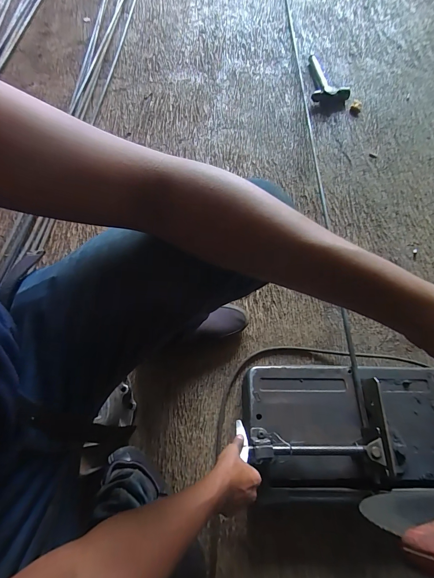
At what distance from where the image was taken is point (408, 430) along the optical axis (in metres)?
0.594

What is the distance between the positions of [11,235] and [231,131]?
79.8 cm

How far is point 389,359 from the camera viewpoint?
701 millimetres

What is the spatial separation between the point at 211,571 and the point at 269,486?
0.673ft

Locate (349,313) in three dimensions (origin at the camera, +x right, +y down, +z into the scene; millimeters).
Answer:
(359, 67, 774)

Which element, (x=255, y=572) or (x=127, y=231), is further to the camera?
(x=255, y=572)

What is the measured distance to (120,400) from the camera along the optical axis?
0.631 metres

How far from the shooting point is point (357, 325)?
2.505ft

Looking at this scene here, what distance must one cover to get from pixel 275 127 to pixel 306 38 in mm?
569

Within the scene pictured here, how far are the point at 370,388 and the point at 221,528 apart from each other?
418 millimetres

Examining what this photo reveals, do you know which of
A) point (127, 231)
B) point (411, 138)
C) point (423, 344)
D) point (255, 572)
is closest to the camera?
point (423, 344)

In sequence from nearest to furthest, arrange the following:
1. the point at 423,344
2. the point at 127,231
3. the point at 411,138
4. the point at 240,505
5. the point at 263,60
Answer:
1. the point at 423,344
2. the point at 127,231
3. the point at 240,505
4. the point at 411,138
5. the point at 263,60

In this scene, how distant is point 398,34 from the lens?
1295mm

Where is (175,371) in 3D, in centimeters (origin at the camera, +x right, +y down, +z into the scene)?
(-10.1, 20.3, 70.0)

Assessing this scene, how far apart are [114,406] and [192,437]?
189 mm

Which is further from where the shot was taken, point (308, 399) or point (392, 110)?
point (392, 110)

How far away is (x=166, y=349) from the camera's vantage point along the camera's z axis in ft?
2.295

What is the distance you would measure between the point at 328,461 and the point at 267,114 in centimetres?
112.9

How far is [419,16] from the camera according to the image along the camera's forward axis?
4.512 feet

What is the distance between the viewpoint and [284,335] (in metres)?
0.747

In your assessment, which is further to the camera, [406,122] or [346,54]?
[346,54]

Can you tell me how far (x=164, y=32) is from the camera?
1.256 meters

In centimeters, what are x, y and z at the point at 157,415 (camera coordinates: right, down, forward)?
(-13.7, 29.4, 66.3)
